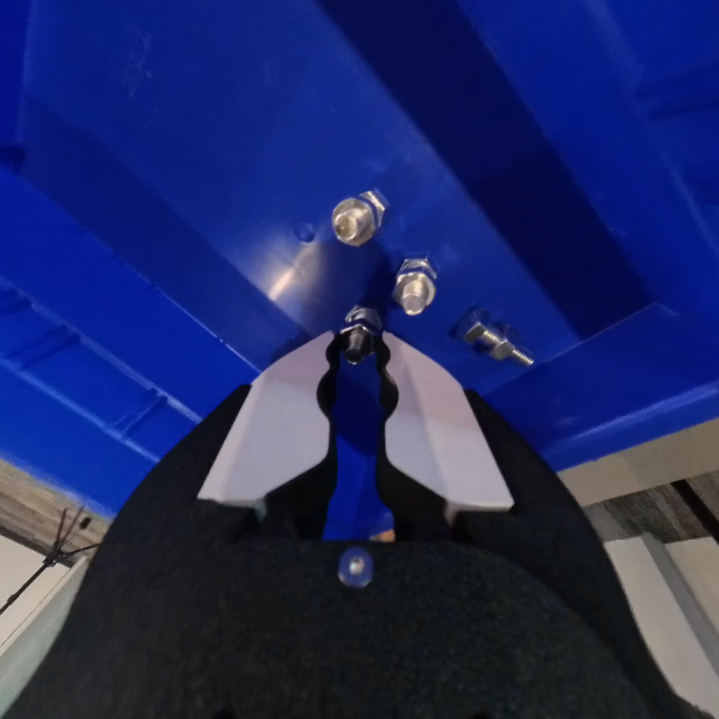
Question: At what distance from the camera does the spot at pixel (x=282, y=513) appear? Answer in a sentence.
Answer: From the lens, the spot at pixel (x=282, y=513) is about 6.1 centimetres away.

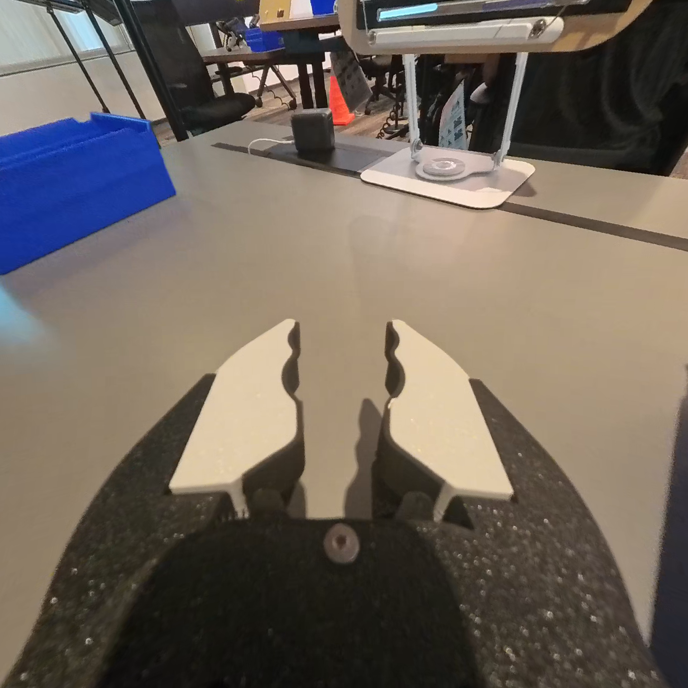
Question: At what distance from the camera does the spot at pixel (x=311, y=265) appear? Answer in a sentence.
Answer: From the lens, the spot at pixel (x=311, y=265) is about 33.2 centimetres away.

